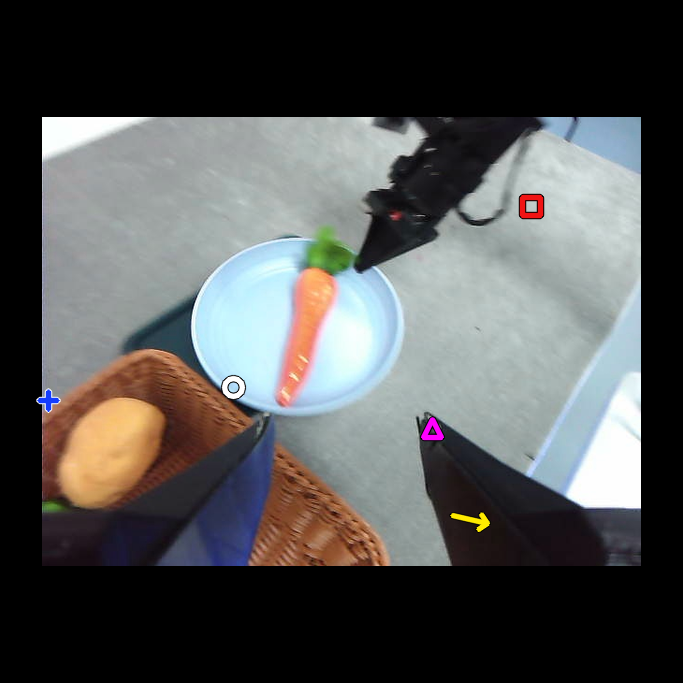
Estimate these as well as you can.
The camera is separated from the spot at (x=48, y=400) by 42 cm.
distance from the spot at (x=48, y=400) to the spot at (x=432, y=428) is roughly 45 cm
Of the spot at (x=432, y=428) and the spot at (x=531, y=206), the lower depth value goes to the spot at (x=432, y=428).
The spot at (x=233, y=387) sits 40 cm from the camera.
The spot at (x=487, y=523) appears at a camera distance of 9 cm.
